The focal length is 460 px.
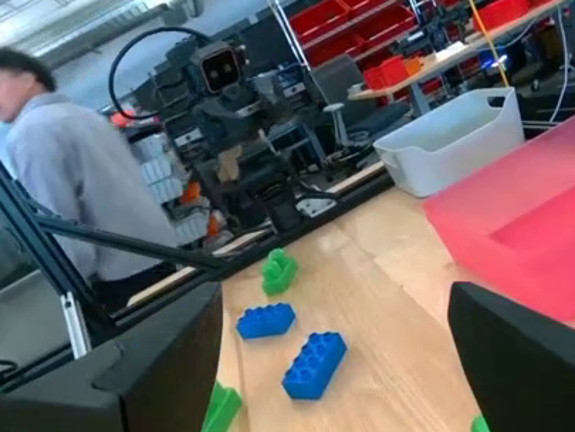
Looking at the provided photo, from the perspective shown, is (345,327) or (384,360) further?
(345,327)

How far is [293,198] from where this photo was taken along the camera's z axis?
752mm

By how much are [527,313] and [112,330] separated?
749 mm

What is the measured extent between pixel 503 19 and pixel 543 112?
2.215 ft

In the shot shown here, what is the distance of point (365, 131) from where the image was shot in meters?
3.619

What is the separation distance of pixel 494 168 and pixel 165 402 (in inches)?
17.91

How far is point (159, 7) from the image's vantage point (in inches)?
158.78

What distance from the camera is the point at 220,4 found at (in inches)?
159.35

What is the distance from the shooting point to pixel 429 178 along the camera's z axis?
0.620 metres

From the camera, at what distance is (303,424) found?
35.5cm

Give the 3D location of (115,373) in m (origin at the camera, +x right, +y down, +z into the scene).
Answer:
(-0.024, 0.022, 0.063)

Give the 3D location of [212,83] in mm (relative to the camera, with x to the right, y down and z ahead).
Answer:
(-90, -159, 556)

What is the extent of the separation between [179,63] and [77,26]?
4.044 meters

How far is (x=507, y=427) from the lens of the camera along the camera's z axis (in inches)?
3.23

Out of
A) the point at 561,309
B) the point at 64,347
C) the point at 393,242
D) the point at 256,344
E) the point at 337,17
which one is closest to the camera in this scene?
the point at 561,309

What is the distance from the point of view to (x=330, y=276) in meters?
0.563

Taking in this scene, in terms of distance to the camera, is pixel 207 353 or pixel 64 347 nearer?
pixel 207 353
